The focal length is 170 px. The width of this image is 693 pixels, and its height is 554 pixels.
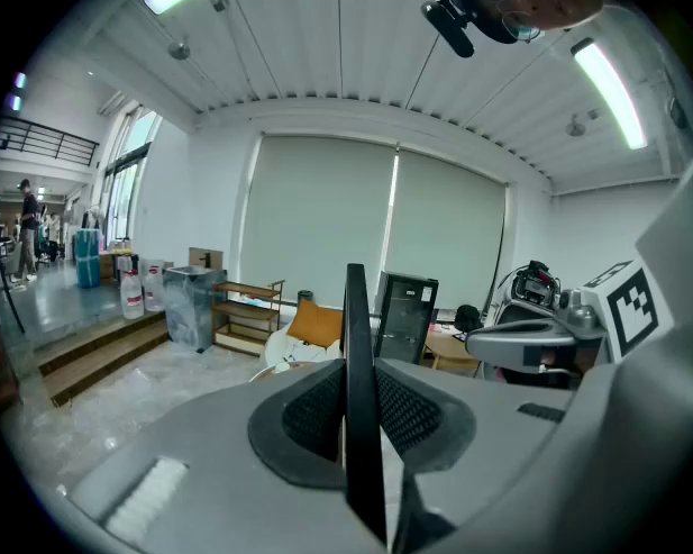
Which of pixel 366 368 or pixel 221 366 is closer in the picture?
pixel 366 368

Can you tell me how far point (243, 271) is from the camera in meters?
1.926

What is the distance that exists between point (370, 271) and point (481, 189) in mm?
1895

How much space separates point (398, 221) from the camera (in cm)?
183.3

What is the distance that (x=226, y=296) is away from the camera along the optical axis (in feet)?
5.606

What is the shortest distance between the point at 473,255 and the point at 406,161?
1.466 metres

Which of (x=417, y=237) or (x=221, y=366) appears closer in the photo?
(x=221, y=366)

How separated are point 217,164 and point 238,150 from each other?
0.319 metres

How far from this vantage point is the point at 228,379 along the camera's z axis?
1145 mm

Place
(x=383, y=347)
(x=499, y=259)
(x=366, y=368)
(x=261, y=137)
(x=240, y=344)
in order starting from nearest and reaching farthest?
(x=366, y=368), (x=383, y=347), (x=240, y=344), (x=261, y=137), (x=499, y=259)

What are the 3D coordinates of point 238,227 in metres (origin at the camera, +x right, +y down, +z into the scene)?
(-1.266, -0.578, 1.775)

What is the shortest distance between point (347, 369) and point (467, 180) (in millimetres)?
2618

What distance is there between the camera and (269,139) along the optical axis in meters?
1.678

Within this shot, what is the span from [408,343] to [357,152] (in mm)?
2053

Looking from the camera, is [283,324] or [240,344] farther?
[283,324]

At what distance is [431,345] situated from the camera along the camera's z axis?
54.41 inches

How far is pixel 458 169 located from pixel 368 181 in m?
1.223

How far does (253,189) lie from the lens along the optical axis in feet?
5.831

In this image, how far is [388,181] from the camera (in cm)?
176.2

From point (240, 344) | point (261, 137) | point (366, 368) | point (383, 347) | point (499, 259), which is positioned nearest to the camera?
point (366, 368)

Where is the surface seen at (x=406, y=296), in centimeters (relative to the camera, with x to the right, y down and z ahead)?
(41.8, 13.5, 114.8)

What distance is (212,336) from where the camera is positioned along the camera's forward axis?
4.867 ft

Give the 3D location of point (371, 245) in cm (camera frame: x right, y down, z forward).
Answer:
(27.7, -35.6, 187.7)
